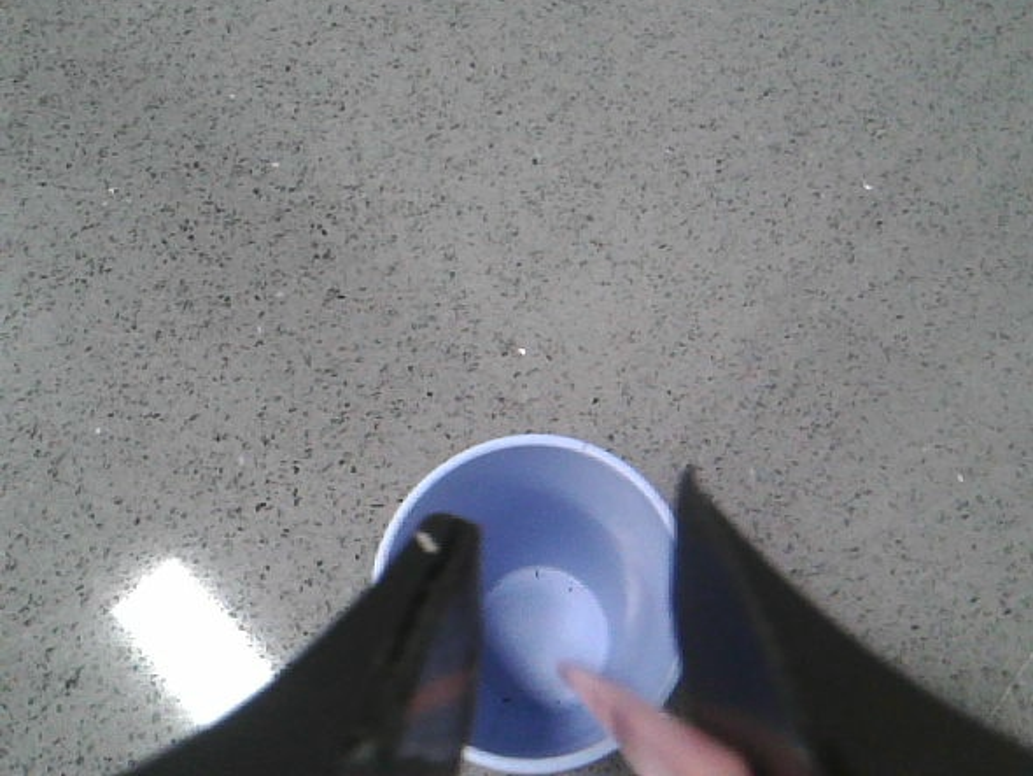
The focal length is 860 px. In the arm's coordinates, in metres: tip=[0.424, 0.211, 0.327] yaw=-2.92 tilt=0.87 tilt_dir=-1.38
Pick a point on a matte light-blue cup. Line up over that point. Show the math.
Matte light-blue cup: at (578, 531)
Spot straight below the gripper: (559, 712)
Gap right in the picture ~ 0.006 m
Gap up in the picture ~ 0.051 m
Picture right, in the arm's axes = (cos(yaw), sin(yaw)) = (cos(-2.92), sin(-2.92)) = (-0.976, -0.220)
Picture up, in the arm's axes = (-sin(yaw), cos(yaw)) = (0.220, -0.976)
Move = gap right * picture right + gap up * picture up = 0.006 * (-0.976, -0.220) + 0.051 * (0.220, -0.976) = (0.005, -0.051) m
Target = tip + move = (0.424, 0.211) + (0.005, -0.051) = (0.429, 0.160) m
Distance to move = sqrt(0.005**2 + (-0.051)**2) = 0.051 m
Already lined up (within 0.02 m)? 0.051 >= 0.02, so no
